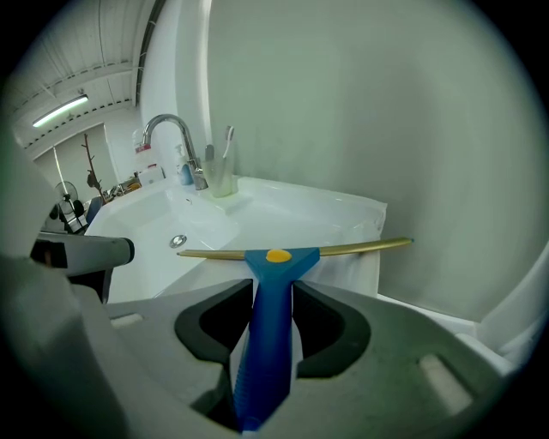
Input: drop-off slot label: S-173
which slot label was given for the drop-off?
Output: S-173
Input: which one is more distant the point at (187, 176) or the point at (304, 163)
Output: The point at (187, 176).
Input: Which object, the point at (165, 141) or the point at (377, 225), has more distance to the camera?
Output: The point at (165, 141).
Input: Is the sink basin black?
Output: No, it's white.
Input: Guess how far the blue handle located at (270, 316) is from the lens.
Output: About 3.1 inches.
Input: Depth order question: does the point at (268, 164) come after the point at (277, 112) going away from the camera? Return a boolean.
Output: True
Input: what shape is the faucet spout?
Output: Curved, like an upside-down U
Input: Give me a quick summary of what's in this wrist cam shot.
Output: A gripper is holding a blue-handled tool with a wide, thin crosspiece in front of a white sink with a chrome faucet and a cup holding a toothbrush.
